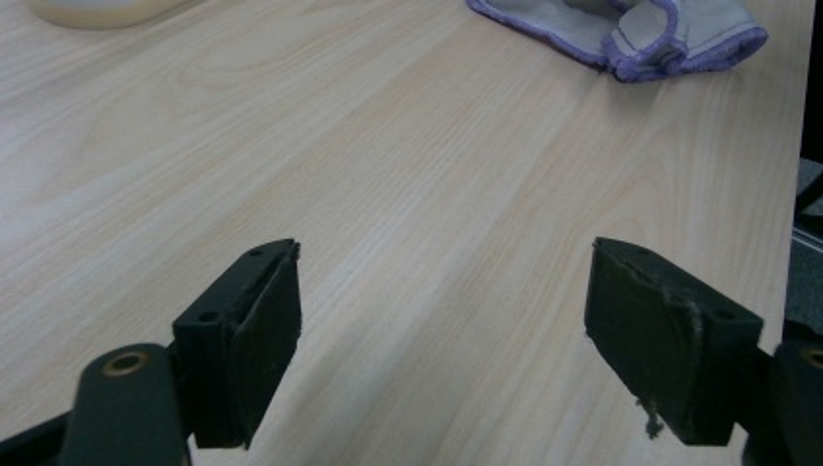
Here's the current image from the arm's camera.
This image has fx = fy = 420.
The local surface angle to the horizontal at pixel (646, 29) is 45 degrees.
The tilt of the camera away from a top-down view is 35 degrees.
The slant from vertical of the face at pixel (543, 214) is 90 degrees.
